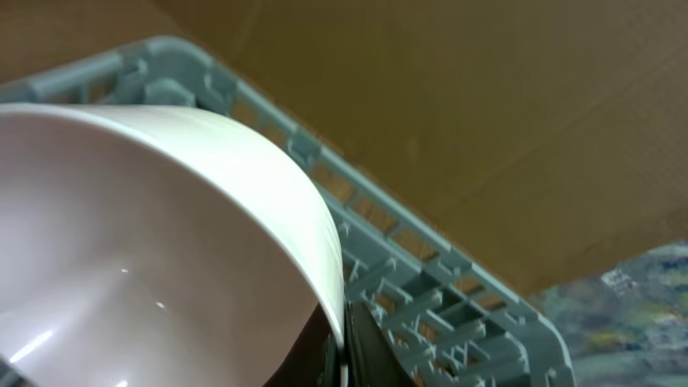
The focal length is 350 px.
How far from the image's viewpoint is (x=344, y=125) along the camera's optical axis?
1.620 ft

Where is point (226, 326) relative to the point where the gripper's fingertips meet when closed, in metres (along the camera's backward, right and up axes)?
(-0.056, -0.049, -0.023)

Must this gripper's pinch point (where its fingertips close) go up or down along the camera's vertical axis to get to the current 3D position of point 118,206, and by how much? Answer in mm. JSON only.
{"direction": "up", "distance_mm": 29}

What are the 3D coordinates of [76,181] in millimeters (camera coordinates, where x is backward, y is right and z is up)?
(-114, -87, 4)

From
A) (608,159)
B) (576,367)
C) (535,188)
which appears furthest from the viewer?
(576,367)

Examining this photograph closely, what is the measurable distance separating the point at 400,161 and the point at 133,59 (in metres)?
0.34

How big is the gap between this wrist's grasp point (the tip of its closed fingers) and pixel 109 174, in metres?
0.09

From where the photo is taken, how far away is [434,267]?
0.35m

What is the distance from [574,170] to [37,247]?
1.628ft

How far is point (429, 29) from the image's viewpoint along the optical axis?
0.39 metres

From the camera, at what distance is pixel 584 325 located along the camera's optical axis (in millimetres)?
553

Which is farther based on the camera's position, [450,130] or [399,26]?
[450,130]

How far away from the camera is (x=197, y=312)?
0.15 meters

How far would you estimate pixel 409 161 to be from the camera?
0.49 metres

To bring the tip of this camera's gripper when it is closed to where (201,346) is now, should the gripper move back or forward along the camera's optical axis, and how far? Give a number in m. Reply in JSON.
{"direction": "forward", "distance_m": 0.052}

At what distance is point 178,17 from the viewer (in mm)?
475

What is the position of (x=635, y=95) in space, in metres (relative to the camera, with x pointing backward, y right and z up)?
(-0.359, 0.307, 0.100)

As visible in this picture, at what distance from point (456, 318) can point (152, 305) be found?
0.32 m

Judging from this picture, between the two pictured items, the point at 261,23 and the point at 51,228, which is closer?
the point at 51,228

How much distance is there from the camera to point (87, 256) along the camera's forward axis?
0.428ft

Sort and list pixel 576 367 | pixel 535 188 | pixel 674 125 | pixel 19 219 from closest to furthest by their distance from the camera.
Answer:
pixel 19 219, pixel 674 125, pixel 535 188, pixel 576 367

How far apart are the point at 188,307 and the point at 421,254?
0.26 m

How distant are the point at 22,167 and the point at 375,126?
413mm

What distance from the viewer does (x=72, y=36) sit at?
1.185 ft

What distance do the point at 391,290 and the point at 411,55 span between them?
0.27 metres

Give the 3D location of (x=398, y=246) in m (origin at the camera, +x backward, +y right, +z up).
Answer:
(-0.354, 0.058, -0.056)
